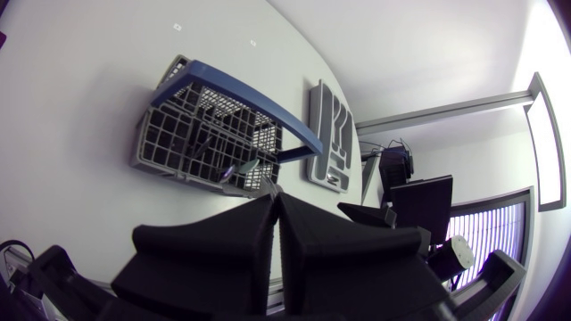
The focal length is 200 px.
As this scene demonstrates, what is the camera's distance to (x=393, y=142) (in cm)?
157.7

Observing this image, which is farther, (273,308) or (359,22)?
(359,22)

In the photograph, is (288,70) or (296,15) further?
(296,15)

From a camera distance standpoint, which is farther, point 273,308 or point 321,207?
point 321,207

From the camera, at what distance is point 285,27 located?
0.677 m

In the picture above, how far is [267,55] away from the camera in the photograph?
0.564 metres

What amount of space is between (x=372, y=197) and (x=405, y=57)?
2.793 ft

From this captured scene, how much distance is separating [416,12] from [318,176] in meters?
0.766

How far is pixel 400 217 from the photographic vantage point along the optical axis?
118.3cm

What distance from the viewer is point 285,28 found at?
67.8 centimetres

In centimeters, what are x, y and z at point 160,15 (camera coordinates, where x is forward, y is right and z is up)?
(31.3, -25.0, 27.8)

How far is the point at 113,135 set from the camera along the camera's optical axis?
0.242 metres

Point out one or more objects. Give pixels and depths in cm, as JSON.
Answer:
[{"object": "grey plastic lattice cutlery basket", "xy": [192, 134], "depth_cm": 23.5}, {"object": "grey moulded drawer organizer", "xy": [329, 134], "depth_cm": 68.3}]

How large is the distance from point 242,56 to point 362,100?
0.944 meters

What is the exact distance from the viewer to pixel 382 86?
1020 millimetres

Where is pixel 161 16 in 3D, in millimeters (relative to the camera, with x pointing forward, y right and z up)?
(316, -246, 276)

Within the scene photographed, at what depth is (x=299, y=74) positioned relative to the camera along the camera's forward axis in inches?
27.03

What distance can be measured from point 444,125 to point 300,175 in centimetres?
155.4
